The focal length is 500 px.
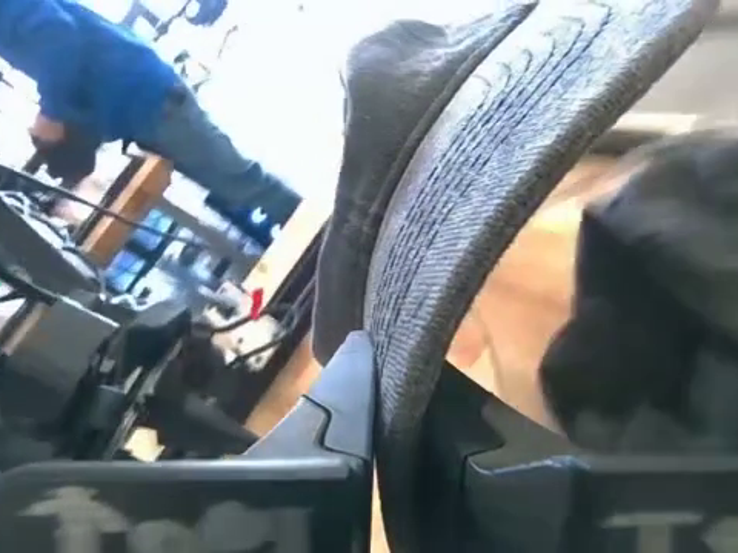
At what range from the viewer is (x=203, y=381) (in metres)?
0.50

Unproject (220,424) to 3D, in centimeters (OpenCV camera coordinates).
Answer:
(-9.1, 9.1, 30.1)

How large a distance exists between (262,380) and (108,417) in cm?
26.7

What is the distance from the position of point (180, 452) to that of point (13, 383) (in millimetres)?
106

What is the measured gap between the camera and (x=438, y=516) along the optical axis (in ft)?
0.24

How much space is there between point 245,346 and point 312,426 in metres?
0.50

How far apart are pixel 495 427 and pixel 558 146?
0.04 meters

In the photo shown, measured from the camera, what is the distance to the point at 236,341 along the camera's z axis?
1.798ft

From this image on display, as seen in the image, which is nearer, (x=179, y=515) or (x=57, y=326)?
(x=179, y=515)

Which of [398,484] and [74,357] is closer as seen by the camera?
[398,484]

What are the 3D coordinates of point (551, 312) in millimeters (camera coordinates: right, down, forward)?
(134, 27, 375)

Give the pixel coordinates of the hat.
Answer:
(500, 168)

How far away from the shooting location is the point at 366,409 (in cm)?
7.0

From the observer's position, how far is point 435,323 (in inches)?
2.91

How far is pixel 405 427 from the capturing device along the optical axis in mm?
78

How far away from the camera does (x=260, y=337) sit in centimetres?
54.0

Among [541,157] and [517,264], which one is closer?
[541,157]

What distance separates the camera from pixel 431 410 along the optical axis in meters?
0.07
